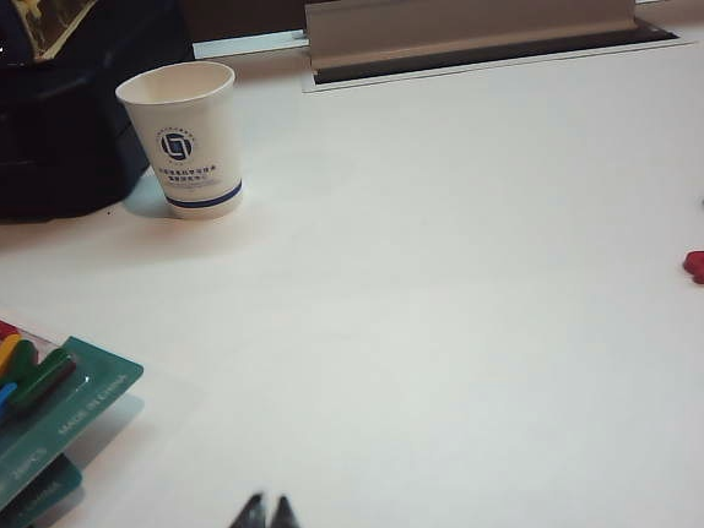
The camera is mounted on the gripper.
- Measure the cup at <179, 104> for me, longest side. (Unit: inches)
- 4.0 inches
- what is distance of the cup at <179, 104> to the camera
(Unit: inches)
- 12.9 inches
- Any idea how wide the cup at <179, 104> is? (Unit: inches)
- 2.4 inches
